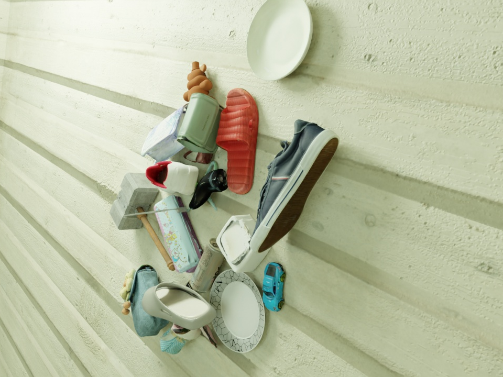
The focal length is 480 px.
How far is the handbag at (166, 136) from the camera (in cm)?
129.1
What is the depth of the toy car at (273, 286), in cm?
102.4
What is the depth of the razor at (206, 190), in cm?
117.5
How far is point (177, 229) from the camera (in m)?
1.240
